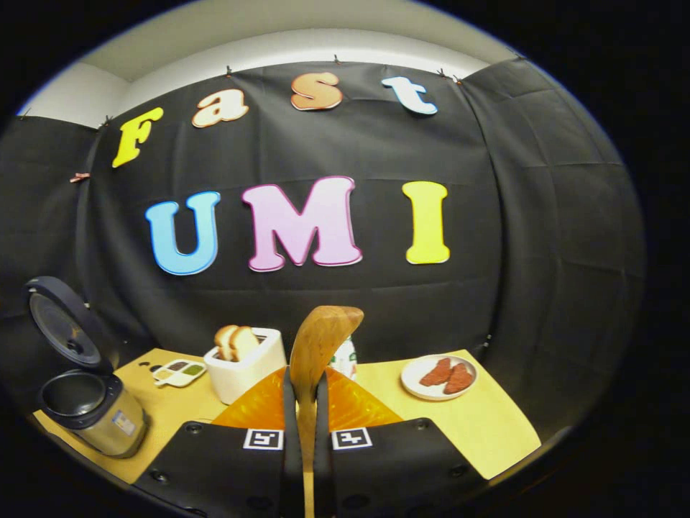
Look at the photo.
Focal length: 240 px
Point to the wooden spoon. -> (320, 345)
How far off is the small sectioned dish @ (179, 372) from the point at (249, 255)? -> 48.8 cm
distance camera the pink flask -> I don't see any pink flask in this image.
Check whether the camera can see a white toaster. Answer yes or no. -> yes
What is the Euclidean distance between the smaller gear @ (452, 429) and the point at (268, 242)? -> This image doesn't seem to have a smaller gear in it.
